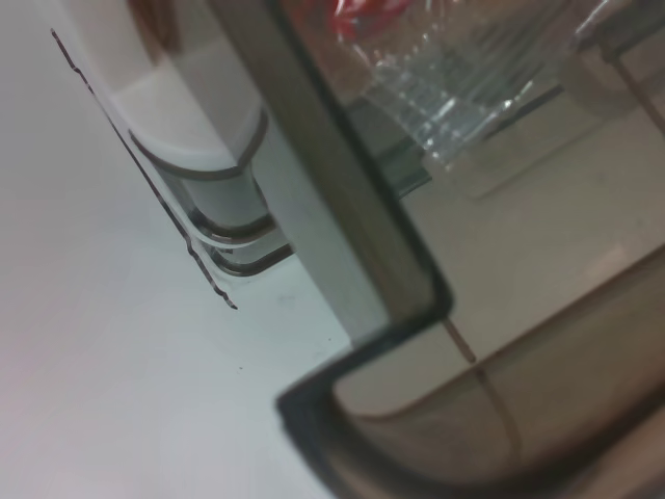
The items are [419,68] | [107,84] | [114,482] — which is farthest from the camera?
[114,482]

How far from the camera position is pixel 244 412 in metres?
0.32

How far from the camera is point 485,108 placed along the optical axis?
8.7cm

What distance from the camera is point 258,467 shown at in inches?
12.40

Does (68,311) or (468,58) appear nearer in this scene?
(468,58)

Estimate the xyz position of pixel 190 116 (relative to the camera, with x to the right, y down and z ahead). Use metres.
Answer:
(-0.030, -0.029, 0.134)

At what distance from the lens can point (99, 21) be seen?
0.11m

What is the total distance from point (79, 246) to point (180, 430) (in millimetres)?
109

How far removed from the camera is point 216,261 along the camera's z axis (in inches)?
12.21

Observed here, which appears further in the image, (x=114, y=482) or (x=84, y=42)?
(x=114, y=482)

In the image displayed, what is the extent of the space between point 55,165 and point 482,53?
305 millimetres

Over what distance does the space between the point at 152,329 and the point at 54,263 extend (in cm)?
6.3

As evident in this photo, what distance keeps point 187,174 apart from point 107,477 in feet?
0.76

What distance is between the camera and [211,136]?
0.440ft

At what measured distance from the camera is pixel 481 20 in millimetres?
88

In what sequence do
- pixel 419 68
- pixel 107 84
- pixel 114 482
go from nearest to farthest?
1. pixel 419 68
2. pixel 107 84
3. pixel 114 482

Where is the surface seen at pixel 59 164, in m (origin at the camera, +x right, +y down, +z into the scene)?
(-0.145, -0.049, 0.341)

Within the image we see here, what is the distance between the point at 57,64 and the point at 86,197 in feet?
0.25

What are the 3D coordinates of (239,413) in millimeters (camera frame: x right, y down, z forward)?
(-46, 78, 319)

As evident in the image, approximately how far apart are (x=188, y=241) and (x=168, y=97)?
0.20 meters

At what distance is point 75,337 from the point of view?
0.33 m

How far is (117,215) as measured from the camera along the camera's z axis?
33.6 cm

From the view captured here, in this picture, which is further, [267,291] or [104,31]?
[267,291]
